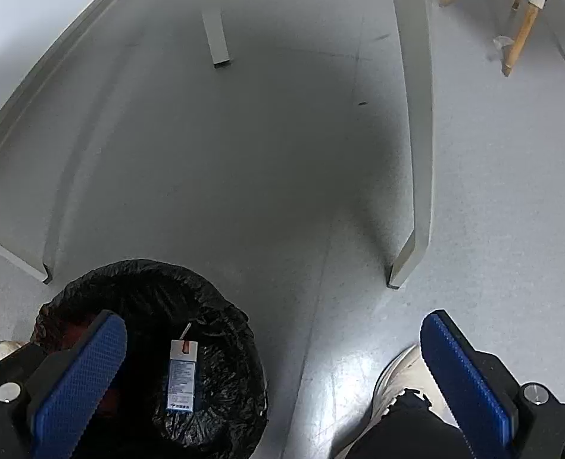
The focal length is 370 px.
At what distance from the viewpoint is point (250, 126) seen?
0.74 m

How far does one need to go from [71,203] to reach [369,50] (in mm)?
801

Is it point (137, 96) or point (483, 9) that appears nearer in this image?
point (137, 96)

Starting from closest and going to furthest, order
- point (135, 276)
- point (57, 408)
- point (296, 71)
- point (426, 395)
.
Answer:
point (57, 408) → point (135, 276) → point (426, 395) → point (296, 71)

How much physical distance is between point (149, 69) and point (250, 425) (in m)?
0.89

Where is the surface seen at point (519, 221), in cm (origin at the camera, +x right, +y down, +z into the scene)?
(46.9, -1.2, 61.8)

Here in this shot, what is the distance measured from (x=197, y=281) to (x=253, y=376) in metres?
0.10

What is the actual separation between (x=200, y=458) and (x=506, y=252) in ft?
2.02

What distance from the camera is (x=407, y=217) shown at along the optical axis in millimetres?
634

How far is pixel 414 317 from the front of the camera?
55.6cm

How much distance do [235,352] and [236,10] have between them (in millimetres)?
1007

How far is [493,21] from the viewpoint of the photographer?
925 millimetres

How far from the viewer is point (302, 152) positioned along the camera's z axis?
70.7cm

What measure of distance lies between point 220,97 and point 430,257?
56.1cm

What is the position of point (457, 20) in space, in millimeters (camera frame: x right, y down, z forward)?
(552, -647, 918)

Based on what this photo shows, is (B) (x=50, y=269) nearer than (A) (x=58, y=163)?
Yes

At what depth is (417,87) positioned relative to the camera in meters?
0.22

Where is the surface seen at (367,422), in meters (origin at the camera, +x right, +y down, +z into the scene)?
(0.129, 0.293, 0.489)

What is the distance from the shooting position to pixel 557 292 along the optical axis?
549 mm

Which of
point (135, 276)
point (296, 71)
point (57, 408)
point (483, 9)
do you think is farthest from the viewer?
point (483, 9)

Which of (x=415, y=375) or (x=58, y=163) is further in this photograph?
(x=58, y=163)

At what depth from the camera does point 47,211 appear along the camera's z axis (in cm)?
68.3

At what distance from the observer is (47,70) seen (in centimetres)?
89.2
